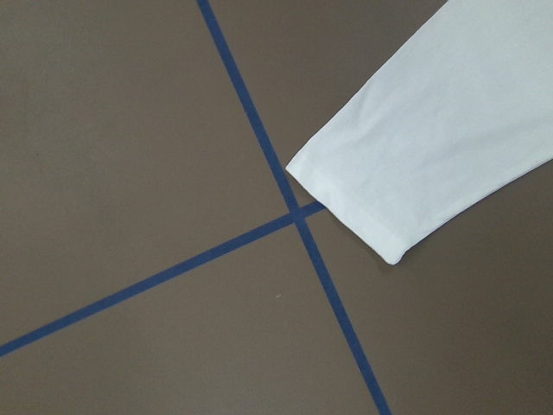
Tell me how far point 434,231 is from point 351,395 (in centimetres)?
16.4

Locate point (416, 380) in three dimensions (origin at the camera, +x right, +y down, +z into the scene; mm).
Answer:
(122, 150, 353)

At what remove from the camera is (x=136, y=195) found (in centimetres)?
38.3

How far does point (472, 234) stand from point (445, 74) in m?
0.138

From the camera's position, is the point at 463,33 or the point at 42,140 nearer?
the point at 463,33

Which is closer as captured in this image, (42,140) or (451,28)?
(451,28)

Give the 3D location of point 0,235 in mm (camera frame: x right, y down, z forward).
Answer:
(-279, 26, 404)

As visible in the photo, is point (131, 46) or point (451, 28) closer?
point (451, 28)

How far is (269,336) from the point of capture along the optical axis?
1.217 feet

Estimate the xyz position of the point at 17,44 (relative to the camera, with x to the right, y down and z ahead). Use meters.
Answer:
(-0.255, -0.163, 0.394)

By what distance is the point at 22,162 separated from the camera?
0.398 m

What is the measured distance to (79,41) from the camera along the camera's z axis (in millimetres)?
385

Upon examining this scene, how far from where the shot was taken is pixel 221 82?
368mm

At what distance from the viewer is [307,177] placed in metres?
0.356

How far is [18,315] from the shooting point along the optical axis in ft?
1.328

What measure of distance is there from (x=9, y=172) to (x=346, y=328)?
362 mm

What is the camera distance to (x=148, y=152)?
1.246ft

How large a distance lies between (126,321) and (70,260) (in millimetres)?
82

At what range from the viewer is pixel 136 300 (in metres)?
0.386

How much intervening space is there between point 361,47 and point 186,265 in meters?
0.252

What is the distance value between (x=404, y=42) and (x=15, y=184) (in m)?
0.394
